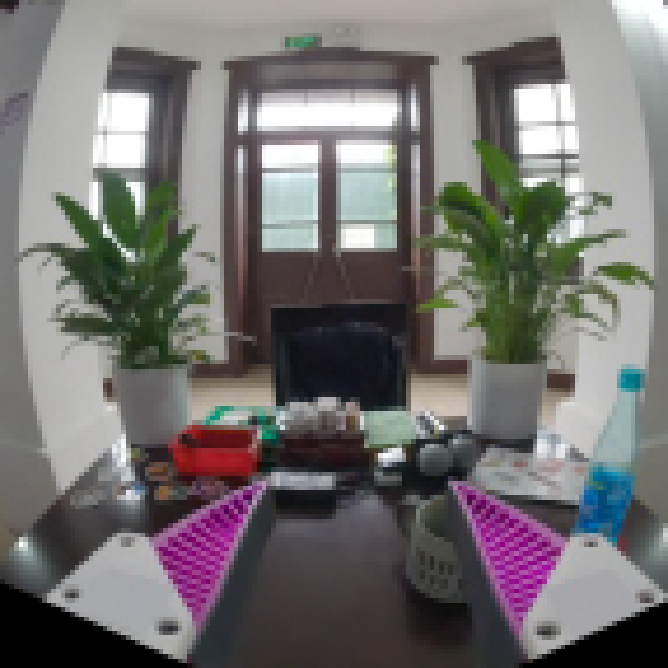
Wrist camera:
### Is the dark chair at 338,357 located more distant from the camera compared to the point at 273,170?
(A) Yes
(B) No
B

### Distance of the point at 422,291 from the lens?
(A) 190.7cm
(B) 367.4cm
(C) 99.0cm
B

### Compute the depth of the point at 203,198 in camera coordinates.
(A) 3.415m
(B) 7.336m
A

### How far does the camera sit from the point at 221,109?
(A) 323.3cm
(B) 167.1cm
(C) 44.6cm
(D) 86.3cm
A

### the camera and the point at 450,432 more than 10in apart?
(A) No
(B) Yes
B

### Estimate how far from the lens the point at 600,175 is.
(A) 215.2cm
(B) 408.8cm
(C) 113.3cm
C

